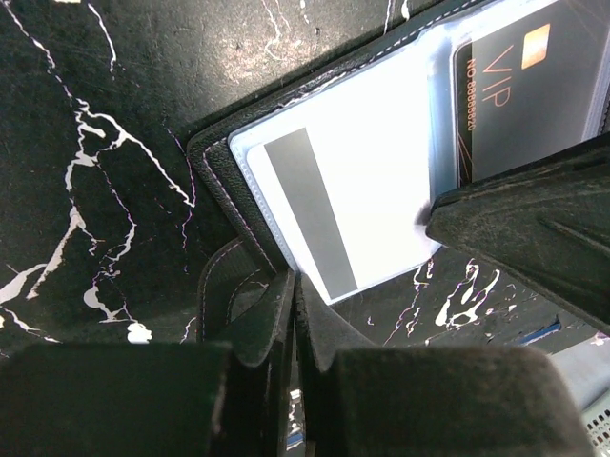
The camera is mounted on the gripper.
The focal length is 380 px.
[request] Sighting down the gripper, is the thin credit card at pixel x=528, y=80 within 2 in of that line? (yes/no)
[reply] No.
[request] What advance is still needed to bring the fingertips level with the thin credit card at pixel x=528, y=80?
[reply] 1.3 in.
